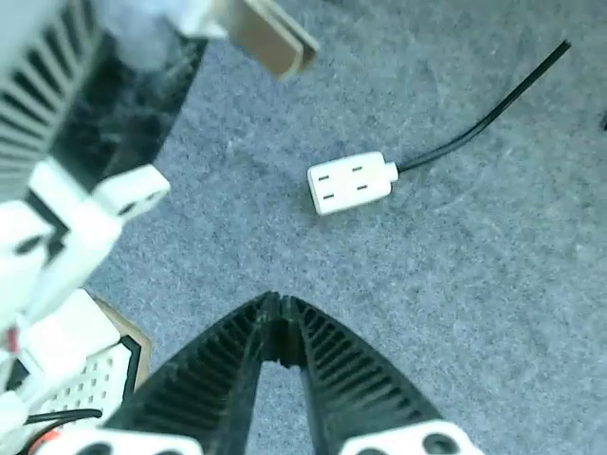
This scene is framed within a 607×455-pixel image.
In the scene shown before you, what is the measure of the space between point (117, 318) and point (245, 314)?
0.660 ft

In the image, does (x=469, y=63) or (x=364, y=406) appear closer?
(x=364, y=406)

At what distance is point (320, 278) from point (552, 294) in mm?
154

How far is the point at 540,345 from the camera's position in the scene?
28.4 cm

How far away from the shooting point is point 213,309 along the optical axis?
289 mm

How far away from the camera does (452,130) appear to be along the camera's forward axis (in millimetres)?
286

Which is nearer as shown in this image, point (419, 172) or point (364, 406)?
point (364, 406)

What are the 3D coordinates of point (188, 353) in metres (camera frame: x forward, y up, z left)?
(0.101, -0.029, 0.030)

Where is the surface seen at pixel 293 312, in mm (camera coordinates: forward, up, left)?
(122, -24, 6)

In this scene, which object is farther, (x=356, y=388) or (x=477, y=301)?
(x=477, y=301)

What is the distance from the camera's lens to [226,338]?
0.353 ft

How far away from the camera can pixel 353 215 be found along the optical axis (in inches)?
11.31

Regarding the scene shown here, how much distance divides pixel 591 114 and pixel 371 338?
0.208m

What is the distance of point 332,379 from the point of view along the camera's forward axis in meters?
0.094

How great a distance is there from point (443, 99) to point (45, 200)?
0.249m

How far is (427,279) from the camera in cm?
28.6

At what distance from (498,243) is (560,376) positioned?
0.319 feet

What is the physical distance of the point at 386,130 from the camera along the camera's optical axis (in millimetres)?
286

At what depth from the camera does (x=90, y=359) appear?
26.9 cm

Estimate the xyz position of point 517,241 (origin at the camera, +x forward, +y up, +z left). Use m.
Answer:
(0.285, -0.008, -0.135)

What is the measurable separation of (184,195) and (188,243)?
32 millimetres
